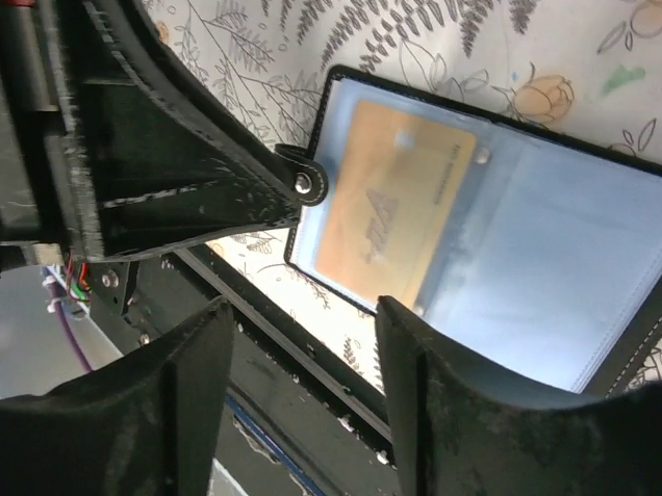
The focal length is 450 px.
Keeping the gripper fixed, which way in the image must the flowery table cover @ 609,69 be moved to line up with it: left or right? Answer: left
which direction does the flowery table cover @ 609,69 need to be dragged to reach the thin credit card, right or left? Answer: left
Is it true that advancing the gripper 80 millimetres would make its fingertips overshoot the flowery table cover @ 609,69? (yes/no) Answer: yes
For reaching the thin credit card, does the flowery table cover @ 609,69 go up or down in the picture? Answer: down
